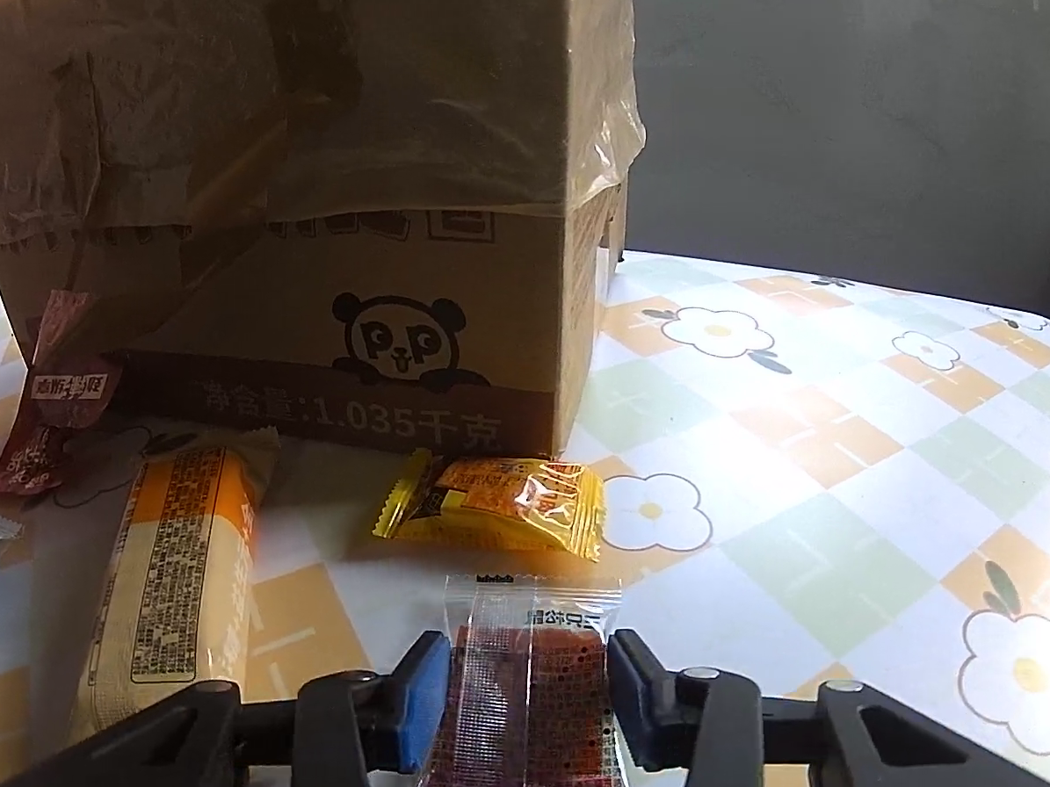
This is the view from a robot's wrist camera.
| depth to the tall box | 16.5 centimetres |
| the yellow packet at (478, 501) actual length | 7.0 centimetres |
